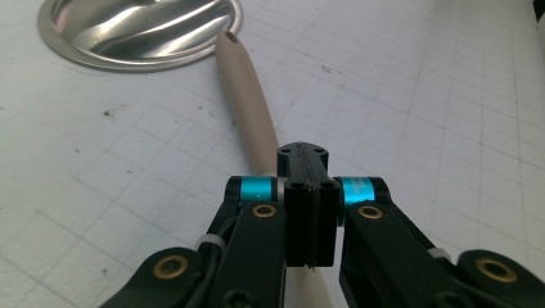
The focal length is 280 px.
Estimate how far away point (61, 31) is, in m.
0.192
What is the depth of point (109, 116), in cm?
16.0
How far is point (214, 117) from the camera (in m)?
0.168
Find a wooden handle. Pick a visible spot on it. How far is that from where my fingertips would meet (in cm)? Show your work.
Where the fingertips would meet: at (296, 172), depth: about 11.4 cm
Wooden handle: at (235, 67), depth: about 17.3 cm
Ahead = object depth - fingertip depth = 17.3 - 11.4 = 5.9 cm
Right of the fingertips: about -3.2 cm
Down from the fingertips: about -6.1 cm
Straight-line distance = sqrt(ahead^2 + right^2 + down^2) = sqrt(5.9^2 + (-3.2)^2 + (-6.1)^2) = 9.1 cm
